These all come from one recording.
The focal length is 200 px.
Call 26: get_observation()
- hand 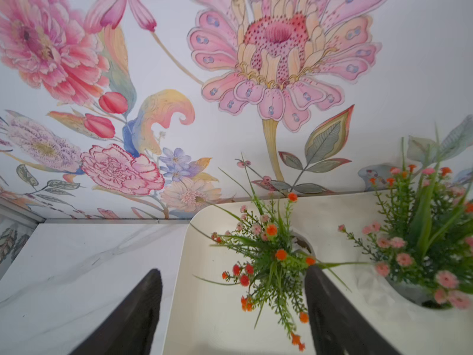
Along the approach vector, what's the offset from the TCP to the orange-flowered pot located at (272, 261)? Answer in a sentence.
The approach-axis offset between the TCP and the orange-flowered pot located at (272, 261) is 7.4 cm.
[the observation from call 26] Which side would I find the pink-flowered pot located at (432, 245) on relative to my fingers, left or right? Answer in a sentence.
Horizontally, the pink-flowered pot located at (432, 245) is offset from the gripper to the right.
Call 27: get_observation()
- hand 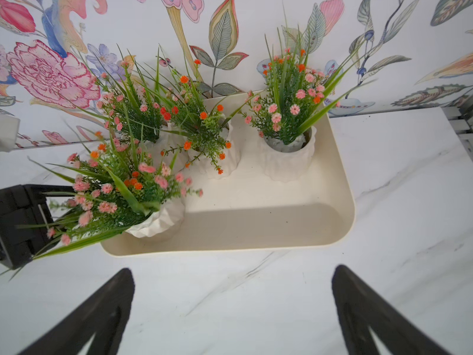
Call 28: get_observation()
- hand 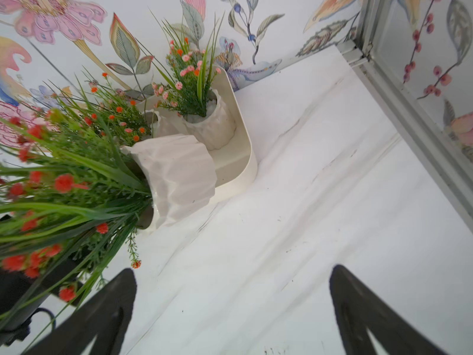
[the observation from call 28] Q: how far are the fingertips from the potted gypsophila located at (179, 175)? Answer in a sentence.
The straight-line distance between the gripper tips and the potted gypsophila located at (179, 175) is 11.8 cm.
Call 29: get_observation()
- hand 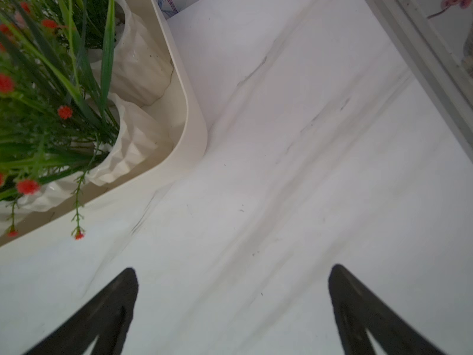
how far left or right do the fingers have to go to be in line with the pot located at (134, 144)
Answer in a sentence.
Measured left/right from the fingertips, the pot located at (134, 144) sits 9.8 cm left.
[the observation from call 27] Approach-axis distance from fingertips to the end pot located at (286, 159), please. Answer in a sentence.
The forward offset of the end pot located at (286, 159) from the gripper's fingertips along the approach axis is 20.8 cm.
